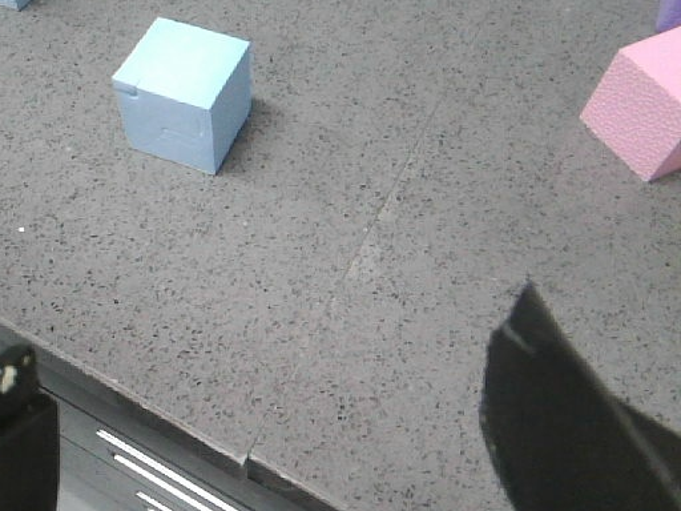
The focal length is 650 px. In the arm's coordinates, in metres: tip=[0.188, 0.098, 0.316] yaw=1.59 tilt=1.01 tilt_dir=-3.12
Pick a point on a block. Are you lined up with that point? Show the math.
Block: at (182, 89)
Going straight down, the gripper lands: below the picture
Gap right in the picture ≈ -0.043 m
Gap up in the picture ≈ 0.229 m
Picture right, in the arm's axes = (cos(yaw), sin(yaw)) = (cos(1.59), sin(1.59)) = (-0.019, 1.000)
Picture up, in the arm's axes = (-sin(yaw), cos(yaw)) = (-1.000, -0.019)
Move = gap right × picture right + gap up × picture up = -0.043 × (-0.019, 1.000) + 0.229 × (-1.000, -0.019) = (-0.228, -0.047) m
New position = tip + move = (0.188, 0.098) + (-0.228, -0.047) = (-0.040, 0.051) m
Distance to move = √((-0.228)² + (-0.047)²) = 0.233 m
Lined up (within 0.02 m)? 0.233 ≥ 0.02, so no
